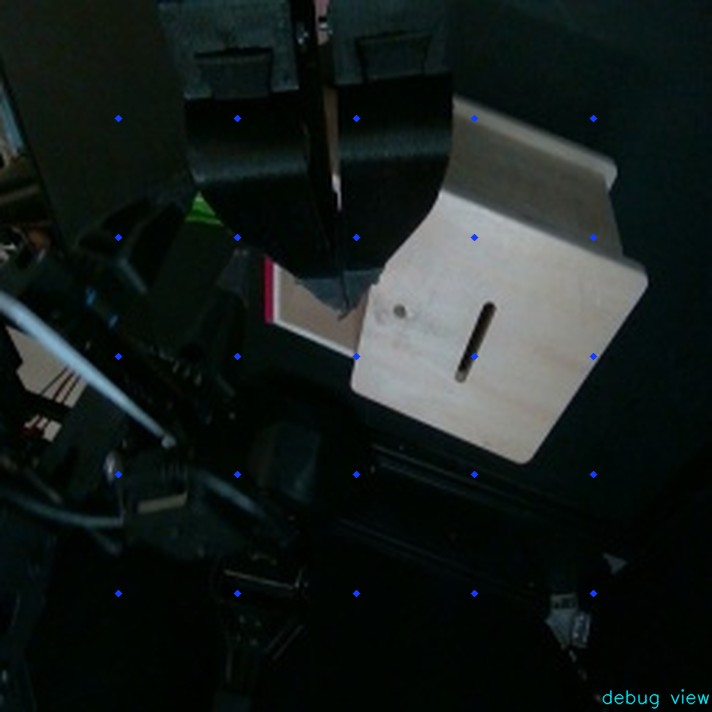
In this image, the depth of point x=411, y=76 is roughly 7.1 centimeters.
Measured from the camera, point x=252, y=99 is 7.3 centimeters away.
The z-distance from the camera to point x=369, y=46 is 7.0 centimeters.
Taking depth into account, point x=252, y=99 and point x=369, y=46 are 2.0 centimeters apart.
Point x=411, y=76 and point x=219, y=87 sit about 3.2 centimeters from each other.
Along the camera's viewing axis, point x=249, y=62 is 7.2 centimeters out.
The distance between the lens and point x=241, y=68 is 7.2 centimeters.
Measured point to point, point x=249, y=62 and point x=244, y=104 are 0.5 centimeters apart.
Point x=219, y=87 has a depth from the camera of 7.3 centimeters.
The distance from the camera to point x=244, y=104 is 7.3 centimeters.
